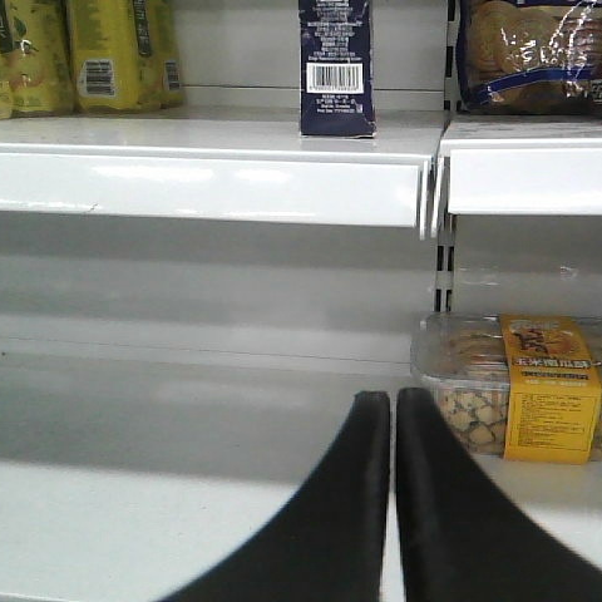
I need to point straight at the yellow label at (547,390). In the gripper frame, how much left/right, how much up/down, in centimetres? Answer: 13.2 centimetres to the right, 20.0 centimetres down
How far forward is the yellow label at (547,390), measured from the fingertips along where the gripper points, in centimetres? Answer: 34.3 centimetres
